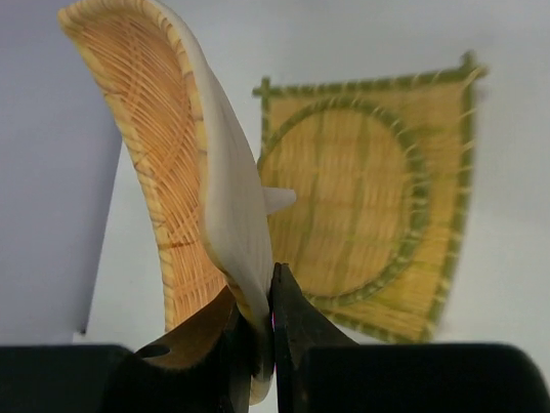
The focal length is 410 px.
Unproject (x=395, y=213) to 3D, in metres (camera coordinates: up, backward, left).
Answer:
(-0.006, -0.317, -0.095)

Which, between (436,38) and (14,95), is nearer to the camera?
(436,38)

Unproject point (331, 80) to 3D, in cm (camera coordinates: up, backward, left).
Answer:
(11.8, -38.2, -5.3)

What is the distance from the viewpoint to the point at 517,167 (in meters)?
0.27

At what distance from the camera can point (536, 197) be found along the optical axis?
0.848 feet

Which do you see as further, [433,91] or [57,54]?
[57,54]

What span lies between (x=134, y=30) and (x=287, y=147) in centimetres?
25.0

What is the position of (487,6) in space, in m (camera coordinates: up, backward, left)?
(0.147, -0.297, -0.156)

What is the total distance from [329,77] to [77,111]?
420mm

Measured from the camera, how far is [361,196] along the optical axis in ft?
1.11

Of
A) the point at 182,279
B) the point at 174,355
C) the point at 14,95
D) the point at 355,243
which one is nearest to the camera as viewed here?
the point at 174,355

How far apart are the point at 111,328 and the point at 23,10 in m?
0.45

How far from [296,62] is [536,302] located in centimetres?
30.2

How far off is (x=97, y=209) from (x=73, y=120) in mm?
146

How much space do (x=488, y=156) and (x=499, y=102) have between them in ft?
0.12

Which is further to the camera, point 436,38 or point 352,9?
point 352,9

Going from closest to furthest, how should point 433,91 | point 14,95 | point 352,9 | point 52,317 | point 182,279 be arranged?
point 182,279 < point 433,91 < point 352,9 < point 14,95 < point 52,317

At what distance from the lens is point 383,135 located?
0.33 metres

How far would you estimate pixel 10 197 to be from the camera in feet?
1.89

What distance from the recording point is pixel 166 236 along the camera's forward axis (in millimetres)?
197

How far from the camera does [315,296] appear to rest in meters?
0.35

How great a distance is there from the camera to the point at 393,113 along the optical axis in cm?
32.7

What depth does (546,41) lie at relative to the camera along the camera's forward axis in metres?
0.27
